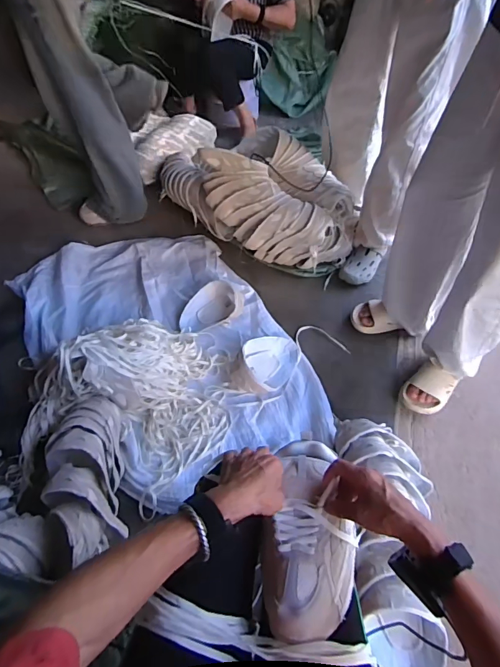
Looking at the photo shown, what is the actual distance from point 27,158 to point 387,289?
2.12 m

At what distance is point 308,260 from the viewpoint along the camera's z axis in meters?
1.51

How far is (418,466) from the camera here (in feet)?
3.36

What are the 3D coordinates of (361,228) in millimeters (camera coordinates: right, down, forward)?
(405, -380, 1466)

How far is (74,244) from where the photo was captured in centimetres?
165.4

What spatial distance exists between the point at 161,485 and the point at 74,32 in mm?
1286

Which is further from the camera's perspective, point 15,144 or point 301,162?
point 15,144

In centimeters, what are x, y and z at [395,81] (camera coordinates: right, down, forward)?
(38.5, -66.9, 107.3)

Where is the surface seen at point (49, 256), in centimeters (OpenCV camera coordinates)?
(-85.4, -32.7, 172.2)

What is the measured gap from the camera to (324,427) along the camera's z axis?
1129 mm

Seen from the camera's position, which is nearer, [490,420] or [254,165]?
[490,420]

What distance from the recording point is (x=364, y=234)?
1458mm

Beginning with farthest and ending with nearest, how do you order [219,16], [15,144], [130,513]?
1. [15,144]
2. [219,16]
3. [130,513]

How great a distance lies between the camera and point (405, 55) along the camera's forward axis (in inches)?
40.12

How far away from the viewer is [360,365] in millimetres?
1283

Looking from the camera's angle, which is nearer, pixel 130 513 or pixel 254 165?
pixel 130 513

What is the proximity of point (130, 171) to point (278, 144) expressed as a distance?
589 millimetres

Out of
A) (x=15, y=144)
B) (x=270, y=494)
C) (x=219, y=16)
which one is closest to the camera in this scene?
(x=270, y=494)

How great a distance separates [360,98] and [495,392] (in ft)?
3.29

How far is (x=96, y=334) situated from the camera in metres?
1.10

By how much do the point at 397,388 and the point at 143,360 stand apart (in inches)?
29.39

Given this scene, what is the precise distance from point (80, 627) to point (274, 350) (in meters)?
1.00

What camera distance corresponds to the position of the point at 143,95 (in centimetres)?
150.3
